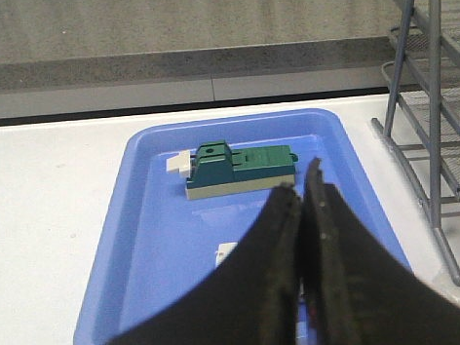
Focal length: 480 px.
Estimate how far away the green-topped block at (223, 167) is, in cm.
53.3
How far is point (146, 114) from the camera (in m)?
0.717
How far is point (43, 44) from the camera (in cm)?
71.0
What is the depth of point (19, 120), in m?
0.701
